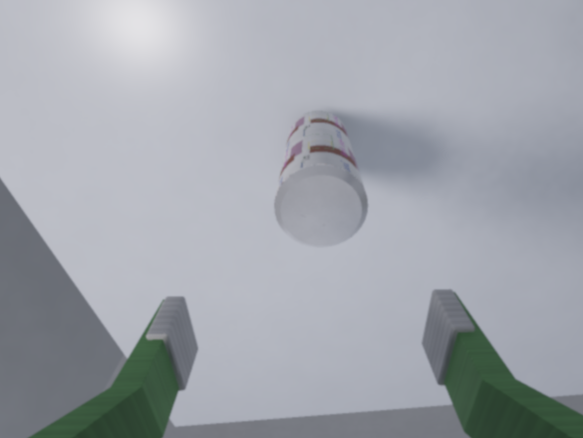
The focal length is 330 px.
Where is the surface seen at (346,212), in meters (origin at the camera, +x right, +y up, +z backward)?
(0.030, 0.004, -0.183)

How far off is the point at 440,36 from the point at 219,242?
0.916 feet

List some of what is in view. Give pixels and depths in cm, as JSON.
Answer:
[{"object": "can", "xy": [320, 184], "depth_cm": 17.5}]

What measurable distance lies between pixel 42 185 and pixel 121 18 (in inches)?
7.40

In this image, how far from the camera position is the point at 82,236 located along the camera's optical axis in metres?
0.37

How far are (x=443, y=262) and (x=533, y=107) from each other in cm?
17.1

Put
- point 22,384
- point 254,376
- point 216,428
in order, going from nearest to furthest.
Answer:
point 254,376
point 22,384
point 216,428

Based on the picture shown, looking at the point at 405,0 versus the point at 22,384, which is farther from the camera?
the point at 22,384

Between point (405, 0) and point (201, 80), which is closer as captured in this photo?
point (405, 0)

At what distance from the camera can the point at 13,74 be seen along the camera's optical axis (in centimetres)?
28.5

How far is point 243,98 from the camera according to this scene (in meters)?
0.28

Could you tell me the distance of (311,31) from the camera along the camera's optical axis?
255 mm

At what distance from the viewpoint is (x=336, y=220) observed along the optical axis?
186mm

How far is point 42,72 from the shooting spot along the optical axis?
0.928ft

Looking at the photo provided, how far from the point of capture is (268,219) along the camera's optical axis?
1.131 ft

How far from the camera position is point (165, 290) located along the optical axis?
405 mm

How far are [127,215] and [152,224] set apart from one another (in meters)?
0.03

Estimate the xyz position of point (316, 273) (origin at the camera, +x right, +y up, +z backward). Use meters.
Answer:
(0.029, -0.063, -0.379)
